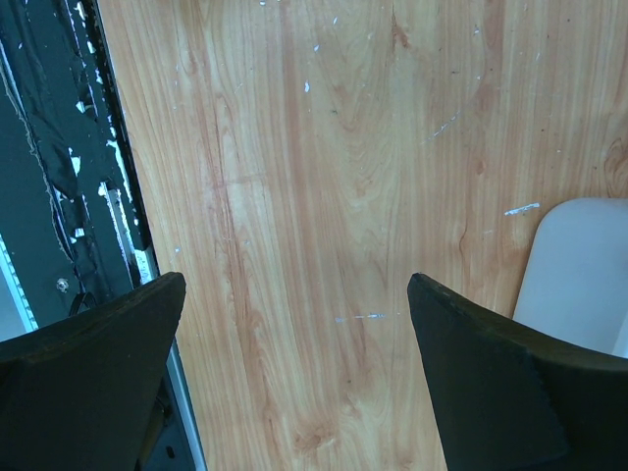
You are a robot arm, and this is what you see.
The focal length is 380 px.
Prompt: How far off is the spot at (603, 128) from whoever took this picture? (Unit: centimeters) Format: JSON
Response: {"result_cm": 27.1}

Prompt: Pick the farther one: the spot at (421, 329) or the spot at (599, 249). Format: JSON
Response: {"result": "spot at (599, 249)"}

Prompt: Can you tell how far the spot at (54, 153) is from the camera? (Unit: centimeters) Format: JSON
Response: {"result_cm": 28.9}

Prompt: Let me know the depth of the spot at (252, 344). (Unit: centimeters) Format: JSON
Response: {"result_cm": 33.8}

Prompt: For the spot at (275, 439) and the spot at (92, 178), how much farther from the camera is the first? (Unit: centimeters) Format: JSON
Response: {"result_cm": 7.5}

